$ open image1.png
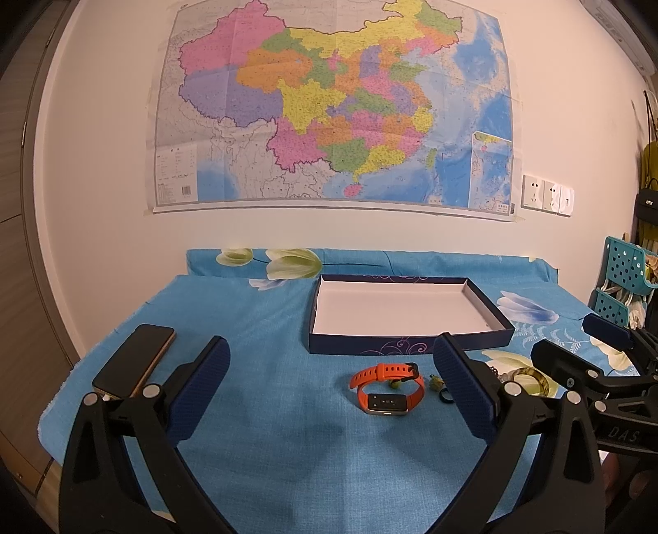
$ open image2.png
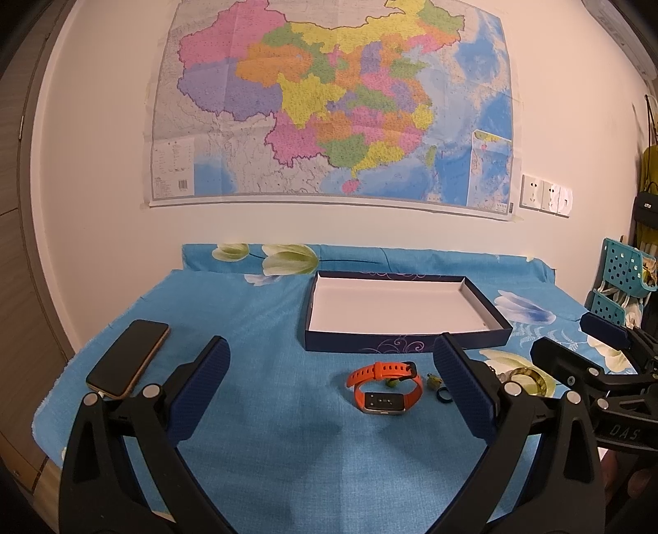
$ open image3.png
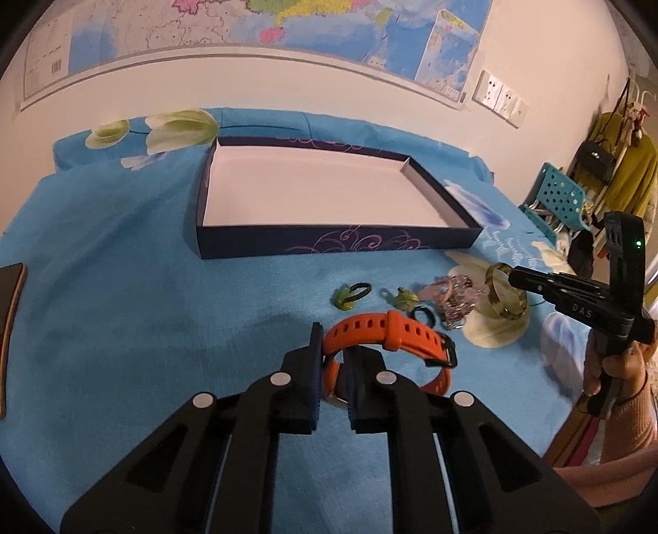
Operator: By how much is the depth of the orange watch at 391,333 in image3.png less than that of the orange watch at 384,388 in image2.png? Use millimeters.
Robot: 164 mm.
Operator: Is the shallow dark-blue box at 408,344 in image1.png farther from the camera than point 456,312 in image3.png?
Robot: Yes.
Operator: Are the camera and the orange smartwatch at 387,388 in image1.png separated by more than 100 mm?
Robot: Yes.
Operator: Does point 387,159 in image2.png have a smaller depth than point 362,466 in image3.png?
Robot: No.
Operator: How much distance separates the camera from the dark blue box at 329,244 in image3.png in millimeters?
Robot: 205 mm.
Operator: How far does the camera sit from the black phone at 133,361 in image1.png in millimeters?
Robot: 233 mm.
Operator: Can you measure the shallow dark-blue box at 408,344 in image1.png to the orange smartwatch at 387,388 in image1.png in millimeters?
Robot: 67 mm.
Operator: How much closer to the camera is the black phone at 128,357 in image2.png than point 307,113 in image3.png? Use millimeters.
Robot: 144 mm.
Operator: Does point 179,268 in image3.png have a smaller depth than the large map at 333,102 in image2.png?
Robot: Yes.
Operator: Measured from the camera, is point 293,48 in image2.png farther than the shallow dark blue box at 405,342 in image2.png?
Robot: Yes.
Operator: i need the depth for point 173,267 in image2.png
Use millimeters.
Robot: 573 mm.
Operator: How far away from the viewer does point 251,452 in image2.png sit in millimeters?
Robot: 166 mm.
